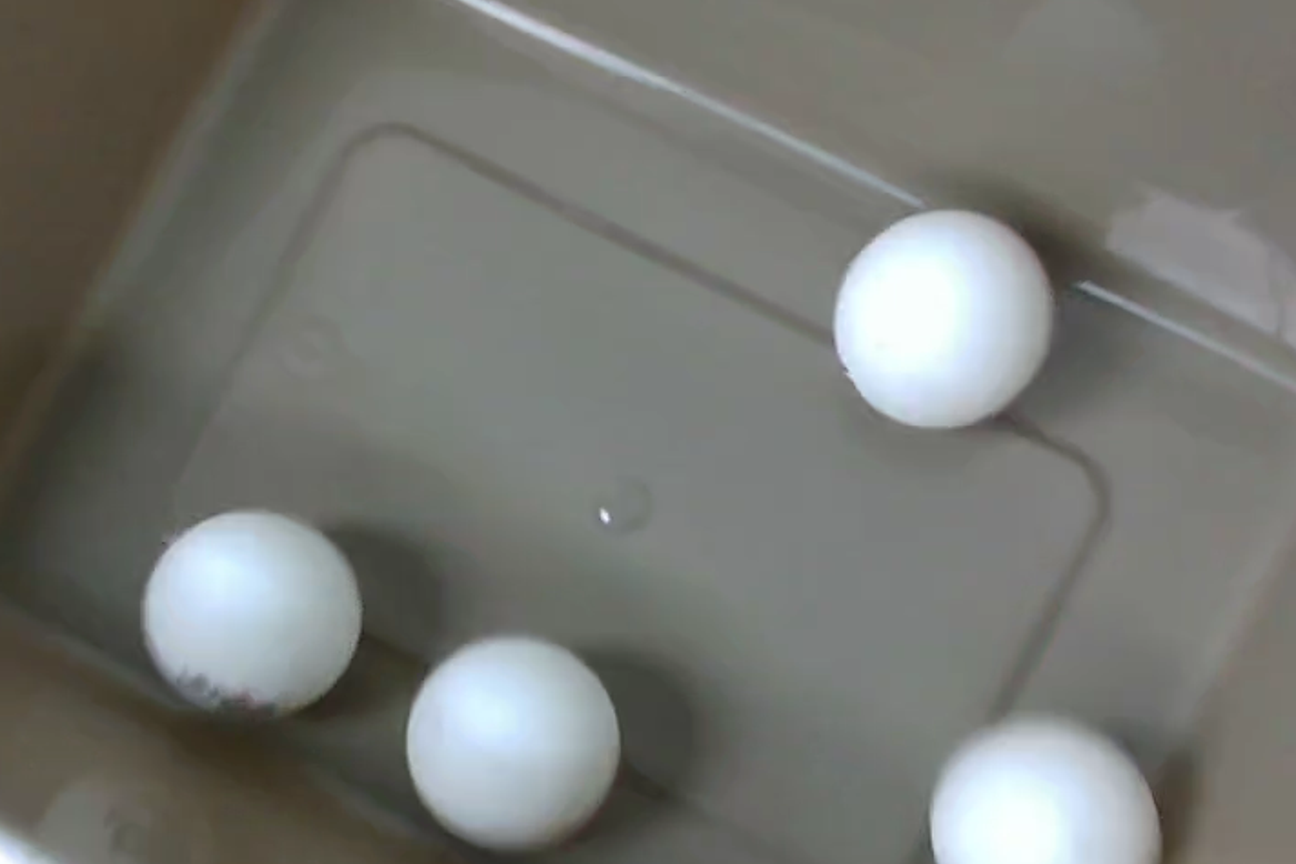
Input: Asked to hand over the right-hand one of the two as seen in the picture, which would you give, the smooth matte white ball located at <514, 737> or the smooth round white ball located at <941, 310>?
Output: The smooth round white ball
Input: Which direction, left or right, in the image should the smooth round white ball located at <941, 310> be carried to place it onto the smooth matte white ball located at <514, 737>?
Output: Left
